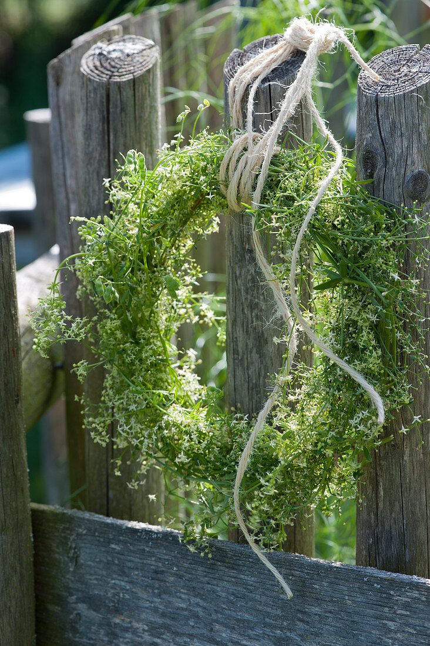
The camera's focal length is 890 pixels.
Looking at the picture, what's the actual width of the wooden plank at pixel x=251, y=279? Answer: Somewhere near 6.6 cm.
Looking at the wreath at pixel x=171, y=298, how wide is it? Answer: Roughly 26.5 cm.
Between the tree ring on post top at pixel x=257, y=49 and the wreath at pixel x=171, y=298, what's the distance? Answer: I'd say 20.8 cm.
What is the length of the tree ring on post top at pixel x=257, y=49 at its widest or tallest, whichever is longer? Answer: I'd guess 6.1 cm.
